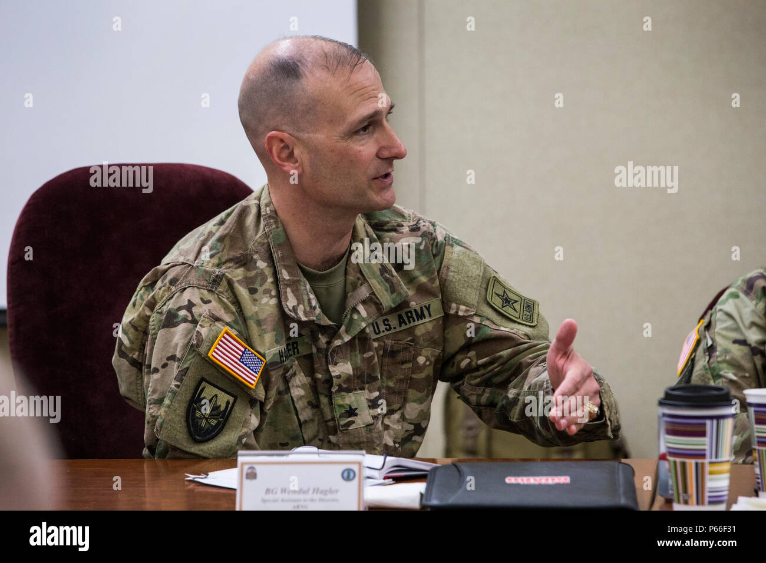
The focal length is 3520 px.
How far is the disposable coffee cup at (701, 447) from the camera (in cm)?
416.5
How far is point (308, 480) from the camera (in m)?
4.18
